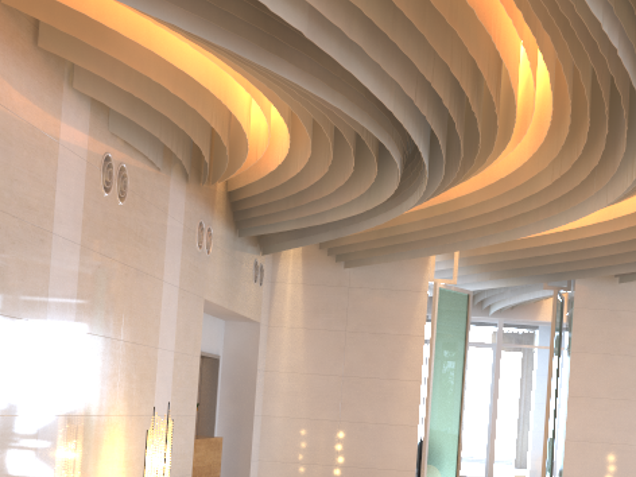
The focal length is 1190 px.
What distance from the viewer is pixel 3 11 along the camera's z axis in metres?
7.84

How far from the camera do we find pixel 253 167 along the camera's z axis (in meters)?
13.5

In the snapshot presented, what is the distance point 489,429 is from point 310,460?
7853mm

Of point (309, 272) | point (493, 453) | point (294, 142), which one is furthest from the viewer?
point (493, 453)

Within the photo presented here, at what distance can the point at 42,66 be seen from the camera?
8501mm

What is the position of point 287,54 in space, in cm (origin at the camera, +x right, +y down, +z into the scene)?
(-17, -111, 753)

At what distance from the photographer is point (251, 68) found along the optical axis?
838cm

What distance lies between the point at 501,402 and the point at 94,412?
15443mm

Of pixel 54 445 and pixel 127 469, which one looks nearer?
pixel 54 445

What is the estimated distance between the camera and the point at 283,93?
9503 mm

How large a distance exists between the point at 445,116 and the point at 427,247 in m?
5.56

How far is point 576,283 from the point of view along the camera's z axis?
54.7 ft

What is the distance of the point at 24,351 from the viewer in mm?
8294

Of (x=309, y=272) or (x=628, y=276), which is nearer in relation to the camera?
(x=628, y=276)

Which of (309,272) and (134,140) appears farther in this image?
(309,272)

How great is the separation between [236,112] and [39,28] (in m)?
2.49

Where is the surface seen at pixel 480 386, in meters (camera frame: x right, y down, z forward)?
(3.32, 3.00, 24.18)

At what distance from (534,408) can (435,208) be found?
35.8ft

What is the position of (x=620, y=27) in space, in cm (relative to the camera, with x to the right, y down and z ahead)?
(163, -113, 651)

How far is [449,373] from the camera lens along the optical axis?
57.4 ft

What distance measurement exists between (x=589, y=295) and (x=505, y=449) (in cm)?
810

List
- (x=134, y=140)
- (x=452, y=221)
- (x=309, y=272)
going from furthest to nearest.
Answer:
(x=309, y=272) > (x=452, y=221) > (x=134, y=140)

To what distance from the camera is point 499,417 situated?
2404 cm
